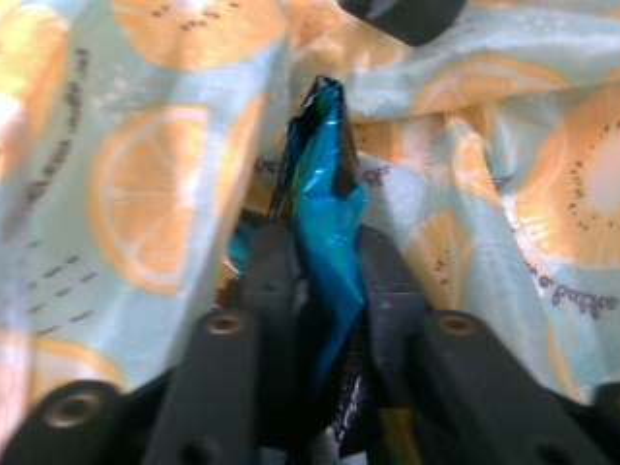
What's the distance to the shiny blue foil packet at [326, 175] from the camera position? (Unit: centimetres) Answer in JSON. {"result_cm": 11.5}
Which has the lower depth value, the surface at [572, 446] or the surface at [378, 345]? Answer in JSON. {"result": "surface at [572, 446]"}
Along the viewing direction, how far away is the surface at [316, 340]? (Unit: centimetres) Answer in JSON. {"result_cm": 8.7}
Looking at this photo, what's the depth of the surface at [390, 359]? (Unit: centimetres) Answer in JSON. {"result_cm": 7.9}
